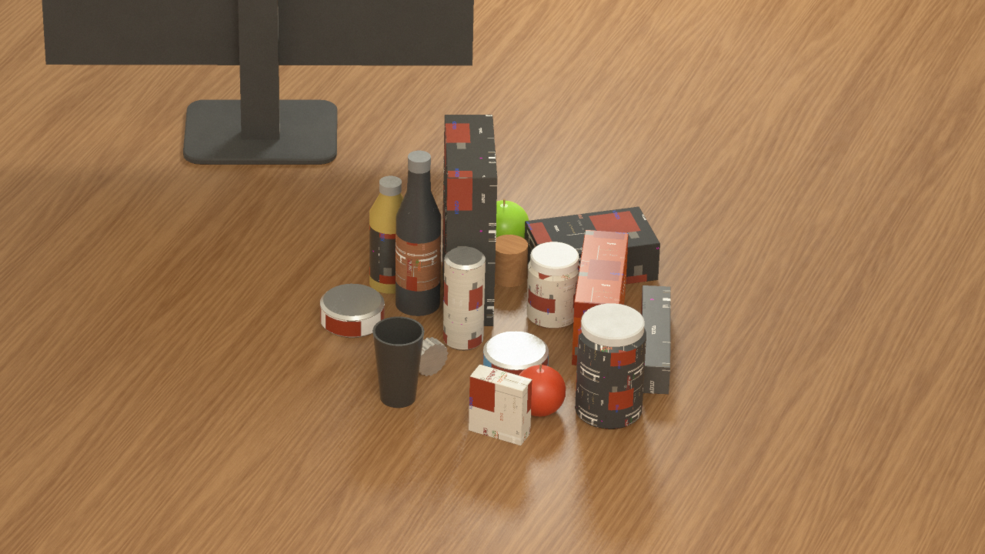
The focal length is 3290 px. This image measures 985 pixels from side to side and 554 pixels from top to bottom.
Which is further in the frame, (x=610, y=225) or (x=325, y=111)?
(x=325, y=111)

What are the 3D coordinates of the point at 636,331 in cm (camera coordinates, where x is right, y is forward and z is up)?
(18.0, 411.2, -6.8)

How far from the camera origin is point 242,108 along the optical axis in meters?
4.70

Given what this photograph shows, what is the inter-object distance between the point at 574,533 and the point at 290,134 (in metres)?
0.99

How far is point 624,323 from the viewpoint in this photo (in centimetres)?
412.6

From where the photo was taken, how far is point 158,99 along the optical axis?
15.886 ft

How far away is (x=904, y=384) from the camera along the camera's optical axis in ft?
14.03

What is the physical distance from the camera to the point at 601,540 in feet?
13.09

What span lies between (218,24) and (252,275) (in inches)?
16.30

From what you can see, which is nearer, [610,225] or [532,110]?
[610,225]

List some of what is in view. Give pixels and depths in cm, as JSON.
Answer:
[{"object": "box", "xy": [656, 338], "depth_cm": 427.6}, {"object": "cup", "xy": [398, 359], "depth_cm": 415.7}]

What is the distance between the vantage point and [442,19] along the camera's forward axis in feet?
15.31

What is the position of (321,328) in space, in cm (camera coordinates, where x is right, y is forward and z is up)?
(-22.7, 435.5, -6.8)

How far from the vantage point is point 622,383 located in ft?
13.57

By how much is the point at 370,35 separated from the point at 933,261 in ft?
2.81

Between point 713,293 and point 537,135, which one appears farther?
point 537,135

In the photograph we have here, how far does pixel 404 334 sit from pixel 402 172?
20.86 inches

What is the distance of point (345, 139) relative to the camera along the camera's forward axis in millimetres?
4759
